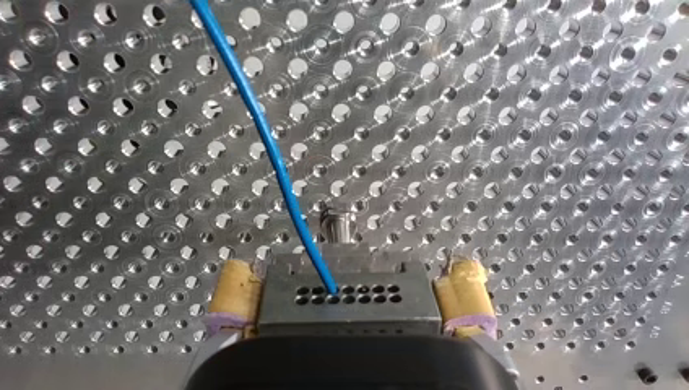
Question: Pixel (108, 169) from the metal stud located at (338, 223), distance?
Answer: approx. 11.6 cm

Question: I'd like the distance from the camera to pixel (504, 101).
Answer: approx. 23.2 cm

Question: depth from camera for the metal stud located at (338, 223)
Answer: approx. 25.1 cm

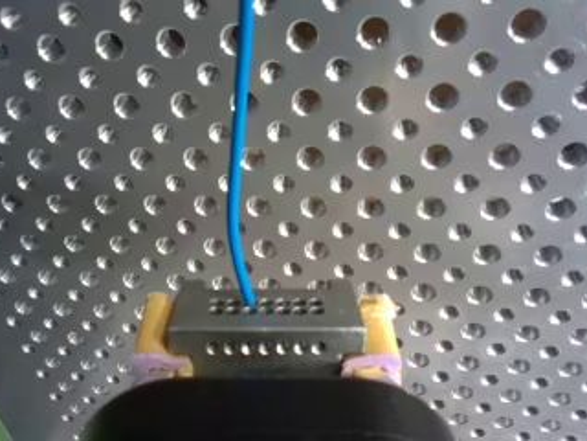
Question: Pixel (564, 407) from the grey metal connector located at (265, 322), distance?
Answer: approx. 19.2 cm

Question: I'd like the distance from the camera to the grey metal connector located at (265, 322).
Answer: approx. 11.2 cm

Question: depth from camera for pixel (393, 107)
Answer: approx. 17.1 cm

